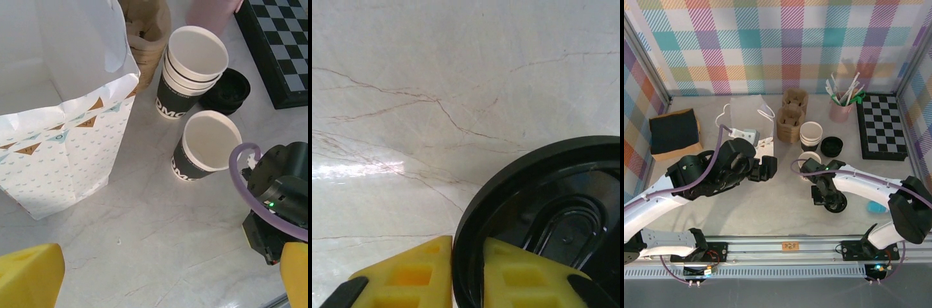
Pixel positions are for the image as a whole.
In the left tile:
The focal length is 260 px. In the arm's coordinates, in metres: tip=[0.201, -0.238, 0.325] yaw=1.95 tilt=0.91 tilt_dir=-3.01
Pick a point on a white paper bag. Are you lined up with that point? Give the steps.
White paper bag: pixel (48, 152)
Where the gripper would land if lowered straight down: (104, 270)
Offset right in the image ~ -0.064 m
Offset up in the image ~ 0.079 m
Image right, in the arm's axes = (cos(yaw), sin(yaw)) = (cos(1.95), sin(1.95)) = (-0.370, 0.929)
Image up, in the arm's axes = (-sin(yaw), cos(yaw)) = (-0.929, -0.370)
Move = offset right * image right + offset up * image up = -0.064 * (-0.370, 0.929) + 0.079 * (-0.929, -0.370) = (-0.050, -0.089) m
Target = tip + move = (0.201, -0.238) + (-0.050, -0.089) = (0.151, -0.327) m
Distance to move = sqrt((-0.050)**2 + (-0.089)**2) = 0.102 m
Lined up (within 0.02 m)? 0.102 >= 0.02, so no
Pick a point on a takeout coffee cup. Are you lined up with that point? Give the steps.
Takeout coffee cup: pixel (207, 142)
Where the gripper would land if lowered straight down: (104, 270)
Offset right in the image ~ 0.122 m
Offset up in the image ~ 0.169 m
Image right, in the arm's axes = (cos(yaw), sin(yaw)) = (cos(1.95), sin(1.95)) = (-0.370, 0.929)
Image up, in the arm's axes = (-sin(yaw), cos(yaw)) = (-0.929, -0.370)
Move = offset right * image right + offset up * image up = 0.122 * (-0.370, 0.929) + 0.169 * (-0.929, -0.370) = (-0.202, 0.051) m
Target = tip + move = (0.201, -0.238) + (-0.202, 0.051) = (-0.001, -0.187) m
Distance to move = sqrt((-0.202)**2 + 0.051**2) = 0.208 m
Lined up (within 0.02 m)? 0.208 >= 0.02, so no
